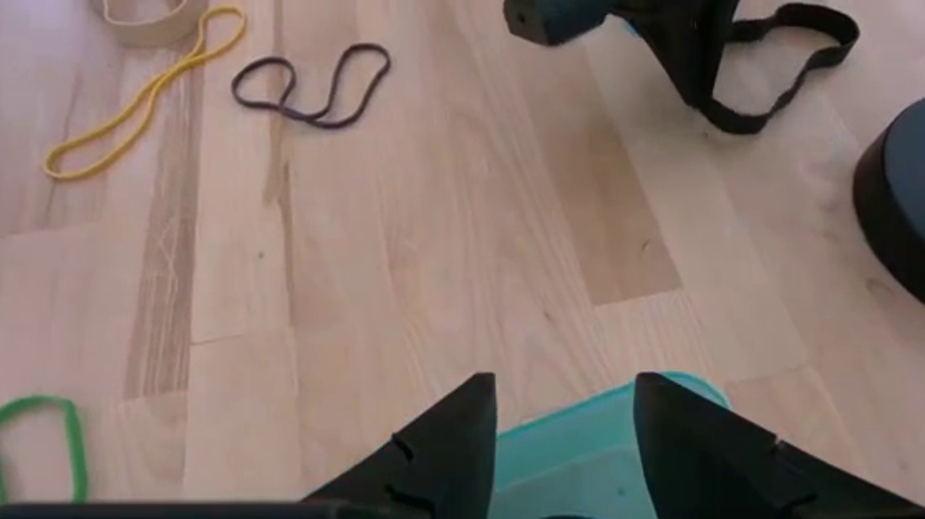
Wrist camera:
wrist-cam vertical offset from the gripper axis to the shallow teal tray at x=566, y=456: Down: 8.5 centimetres.
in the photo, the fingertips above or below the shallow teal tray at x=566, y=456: Above.
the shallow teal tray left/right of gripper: Right.
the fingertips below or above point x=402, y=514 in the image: Above.
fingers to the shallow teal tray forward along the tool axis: 9.4 centimetres.
